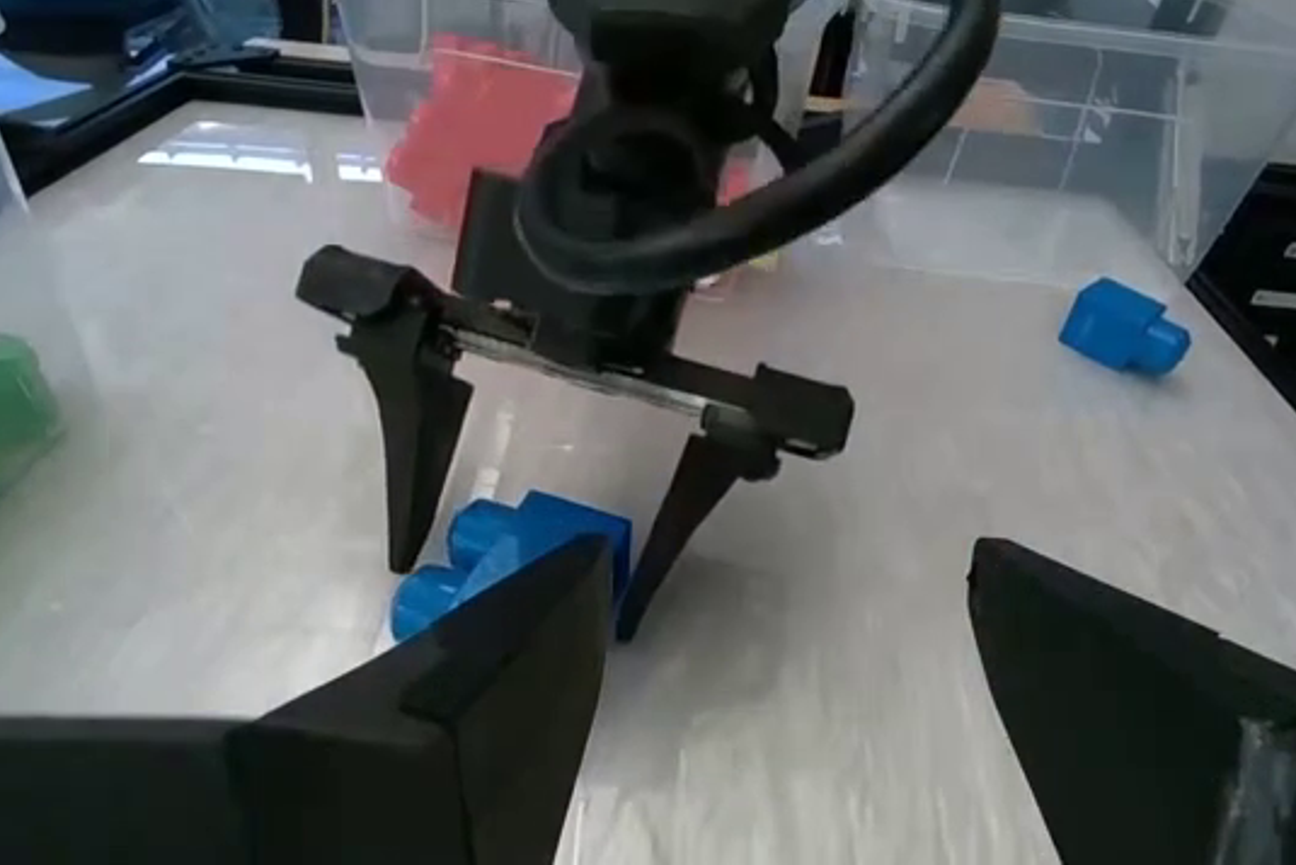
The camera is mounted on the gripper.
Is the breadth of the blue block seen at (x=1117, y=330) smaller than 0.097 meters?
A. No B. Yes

B

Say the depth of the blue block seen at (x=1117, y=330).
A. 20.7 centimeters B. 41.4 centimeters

B

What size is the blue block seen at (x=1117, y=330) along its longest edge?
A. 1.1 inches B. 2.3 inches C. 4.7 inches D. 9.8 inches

B

